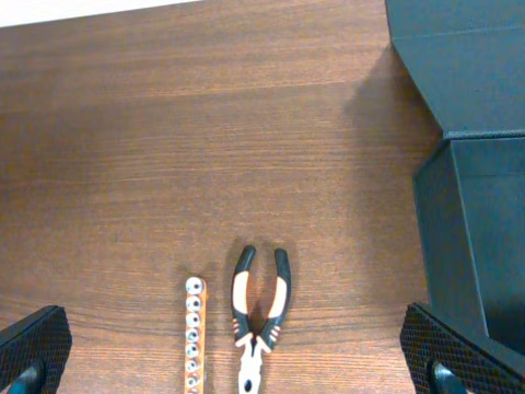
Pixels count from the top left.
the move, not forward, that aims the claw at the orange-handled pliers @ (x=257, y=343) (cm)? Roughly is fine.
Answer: 2 cm to the right, 18 cm down
